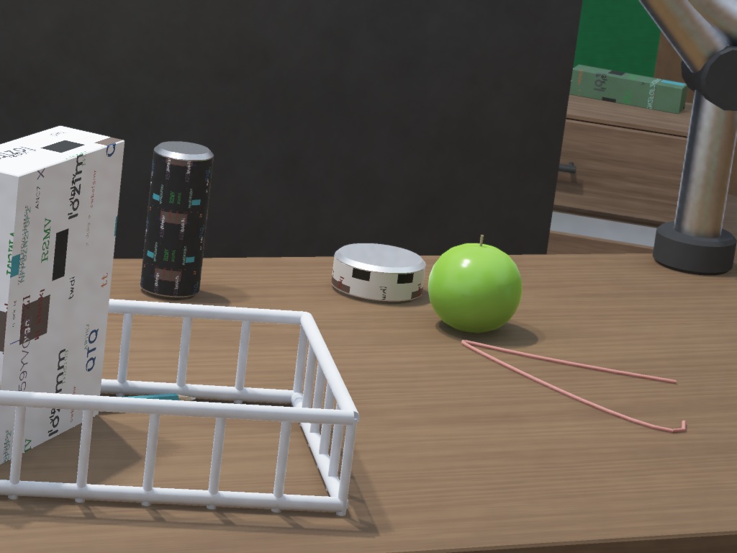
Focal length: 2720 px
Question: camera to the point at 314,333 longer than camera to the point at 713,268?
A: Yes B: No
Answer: B

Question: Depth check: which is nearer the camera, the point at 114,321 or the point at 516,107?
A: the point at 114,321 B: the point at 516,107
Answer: A

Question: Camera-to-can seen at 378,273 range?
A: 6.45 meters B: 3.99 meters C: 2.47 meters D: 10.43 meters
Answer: C

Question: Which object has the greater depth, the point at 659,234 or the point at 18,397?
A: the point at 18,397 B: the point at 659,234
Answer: B

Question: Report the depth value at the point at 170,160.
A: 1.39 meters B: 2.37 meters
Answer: B

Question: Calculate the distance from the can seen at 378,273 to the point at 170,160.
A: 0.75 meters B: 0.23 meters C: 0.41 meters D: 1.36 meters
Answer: B

